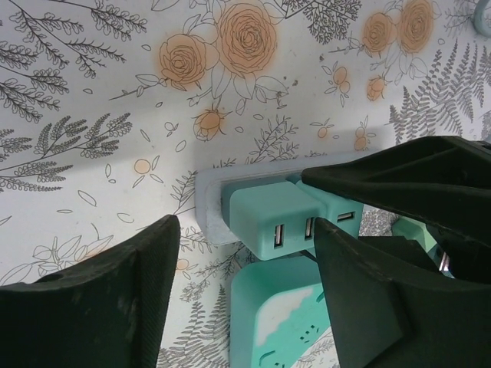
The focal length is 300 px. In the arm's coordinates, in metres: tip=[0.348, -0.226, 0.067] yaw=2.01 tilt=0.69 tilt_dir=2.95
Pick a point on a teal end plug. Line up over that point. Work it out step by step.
Teal end plug: at (278, 310)
Going straight down, the gripper lands at: (245, 222)
Error right in the picture ≈ 0.032 m
Error up in the picture ≈ -0.079 m
Picture right, in the arm's axes = (cos(yaw), sin(yaw)) = (cos(2.01), sin(2.01)) = (-0.425, 0.905)
Picture up, in the arm's axes = (-sin(yaw), cos(yaw)) = (-0.905, -0.425)
Move = error right * picture right + error up * picture up = 0.032 * (-0.425, 0.905) + (-0.079) * (-0.905, -0.425) = (0.058, 0.063) m
New position = tip + move = (0.348, -0.226) + (0.058, 0.063) = (0.406, -0.163) m
Distance to move = sqrt(0.058^2 + 0.063^2) = 0.086 m
Lined up already (within 0.02 m)? 0.086 >= 0.02, so no
